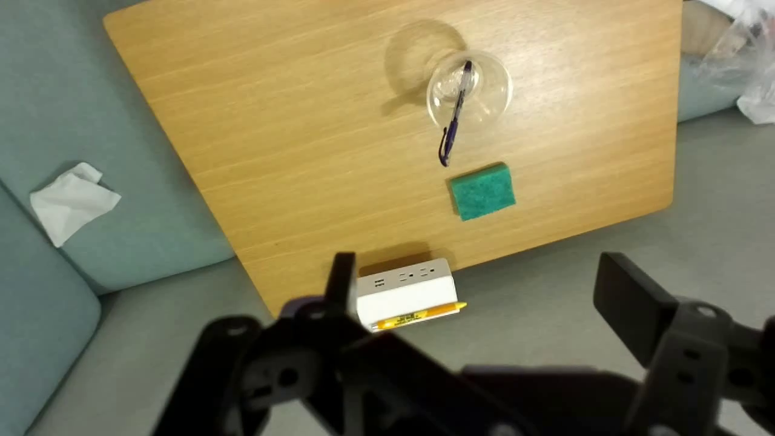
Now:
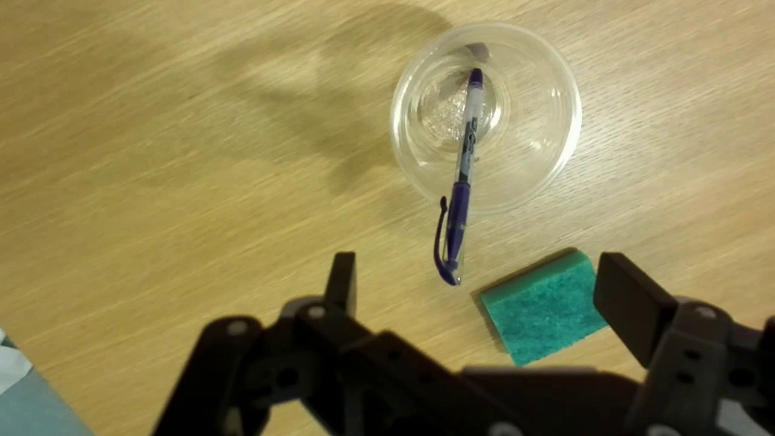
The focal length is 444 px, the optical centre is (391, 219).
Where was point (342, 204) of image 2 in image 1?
[386, 121]
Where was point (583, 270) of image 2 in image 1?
[504, 173]
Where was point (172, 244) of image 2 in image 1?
[290, 130]
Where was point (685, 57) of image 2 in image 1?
[574, 69]
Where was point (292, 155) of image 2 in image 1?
[365, 91]
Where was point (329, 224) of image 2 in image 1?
[377, 131]
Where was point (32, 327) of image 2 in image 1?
[203, 166]
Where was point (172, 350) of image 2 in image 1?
[278, 190]
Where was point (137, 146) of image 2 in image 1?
[284, 74]
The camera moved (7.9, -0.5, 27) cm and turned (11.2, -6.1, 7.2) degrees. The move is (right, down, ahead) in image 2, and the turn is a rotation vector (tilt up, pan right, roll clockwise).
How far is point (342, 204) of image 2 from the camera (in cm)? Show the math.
In image 1: (386, 121)
Lens distortion: small
With the camera's turn undone = (386, 121) rotated by (-11.2, 6.1, -7.2) degrees = (426, 207)
Disparity in x = 426 - 342 = 84 px
Pixels from centre = 426 - 391 = 35 px
Depth = (focal length * move right - pixels from centre * move ahead) / disparity = (444 * 7.9 - 35 * 27) / 84 = (3507.6 - 945) / 84 = 2562.6 / 84 = 30.5 cm
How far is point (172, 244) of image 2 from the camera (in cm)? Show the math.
In image 1: (290, 130)
Lens distortion: small
With the camera's turn undone = (290, 130) rotated by (-11.2, 6.1, -7.2) degrees = (335, 229)
Disparity in x = 335 - 172 = 163 px
Pixels from centre = 335 - 391 = -56 px
Depth = (focal length * move right - pixels from centre * move ahead) / disparity = (444 * 7.9 - (-56) * 27) / 163 = (3507.6 - (-1512)) / 163 = 5019.6 / 163 = 30.8 cm
